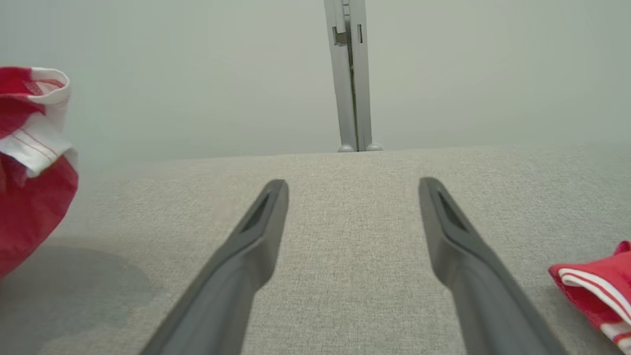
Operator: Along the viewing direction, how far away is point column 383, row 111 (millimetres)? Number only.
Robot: 713
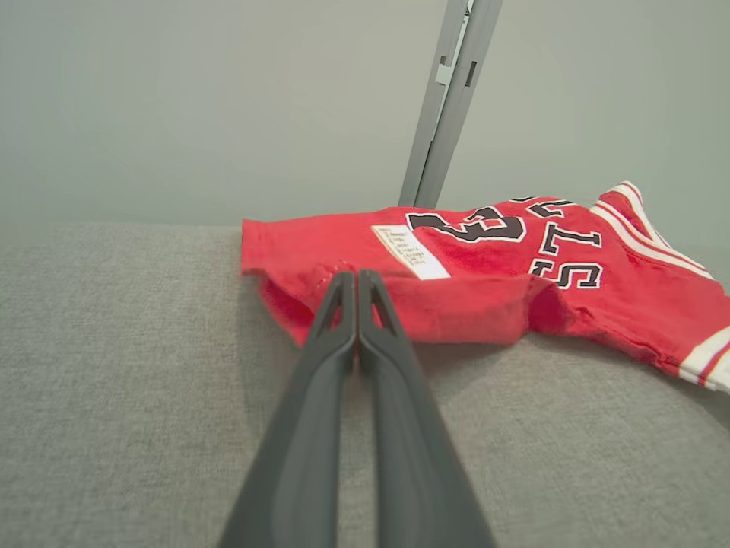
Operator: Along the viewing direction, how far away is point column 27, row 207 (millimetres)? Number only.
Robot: 495
